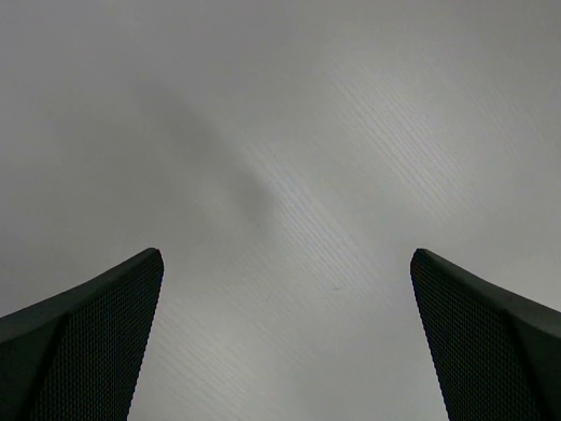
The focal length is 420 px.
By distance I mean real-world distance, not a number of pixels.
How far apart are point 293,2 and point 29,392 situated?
0.285m

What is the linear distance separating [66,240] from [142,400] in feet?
0.412

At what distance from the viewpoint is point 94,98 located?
0.279 m

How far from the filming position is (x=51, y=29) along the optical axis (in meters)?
0.271

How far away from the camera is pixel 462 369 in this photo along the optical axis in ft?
0.347

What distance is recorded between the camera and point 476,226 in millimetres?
334

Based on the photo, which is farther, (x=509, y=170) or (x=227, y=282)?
(x=509, y=170)

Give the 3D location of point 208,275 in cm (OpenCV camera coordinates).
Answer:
(-5.1, 4.6, 30.4)

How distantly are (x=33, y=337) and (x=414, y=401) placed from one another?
1.095ft

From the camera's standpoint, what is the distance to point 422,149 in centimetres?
32.0

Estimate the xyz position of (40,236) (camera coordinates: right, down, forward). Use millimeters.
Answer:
(-159, 17, 283)

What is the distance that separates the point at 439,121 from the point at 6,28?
0.302m

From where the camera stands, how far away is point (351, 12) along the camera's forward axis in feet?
0.984

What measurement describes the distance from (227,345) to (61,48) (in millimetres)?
230

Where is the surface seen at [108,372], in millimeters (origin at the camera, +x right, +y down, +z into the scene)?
(-43, 40, 106)

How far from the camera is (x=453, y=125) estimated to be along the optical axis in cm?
32.2

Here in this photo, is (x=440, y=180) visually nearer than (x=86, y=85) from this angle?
No

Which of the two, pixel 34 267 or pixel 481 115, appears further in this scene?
pixel 481 115

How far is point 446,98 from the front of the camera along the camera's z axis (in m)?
0.318

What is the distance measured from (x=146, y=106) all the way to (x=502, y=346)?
26.0 cm

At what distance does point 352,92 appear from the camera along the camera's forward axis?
306mm
